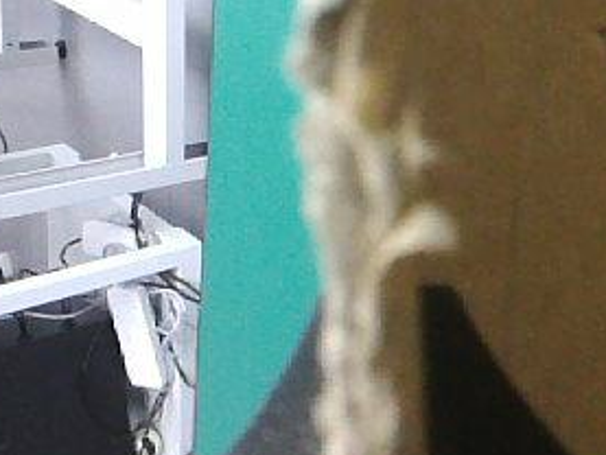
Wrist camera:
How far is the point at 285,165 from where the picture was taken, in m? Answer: 0.529
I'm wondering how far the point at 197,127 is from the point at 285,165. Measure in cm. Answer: 179.5
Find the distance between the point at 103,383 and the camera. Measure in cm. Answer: 230.2
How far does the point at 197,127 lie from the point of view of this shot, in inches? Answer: 90.6
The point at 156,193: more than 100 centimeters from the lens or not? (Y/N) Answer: Y
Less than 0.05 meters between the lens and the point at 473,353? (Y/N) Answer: N
